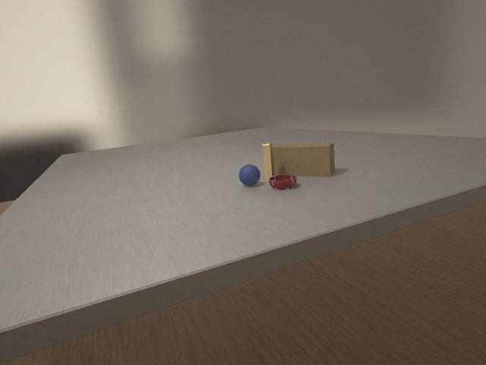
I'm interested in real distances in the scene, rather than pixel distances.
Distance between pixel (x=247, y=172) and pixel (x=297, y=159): 120 mm
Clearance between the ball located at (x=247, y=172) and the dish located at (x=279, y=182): 22 mm
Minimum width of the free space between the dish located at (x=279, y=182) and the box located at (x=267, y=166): 15 mm
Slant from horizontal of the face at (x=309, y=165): 90°
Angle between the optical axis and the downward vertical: 76°
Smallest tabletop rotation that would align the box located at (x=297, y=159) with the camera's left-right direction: 29°
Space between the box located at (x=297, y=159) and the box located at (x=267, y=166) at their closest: 29 mm
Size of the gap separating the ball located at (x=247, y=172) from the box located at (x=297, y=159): 64 mm
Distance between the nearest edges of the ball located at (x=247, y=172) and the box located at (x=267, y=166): 10 mm
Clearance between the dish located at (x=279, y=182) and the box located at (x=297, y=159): 59 mm
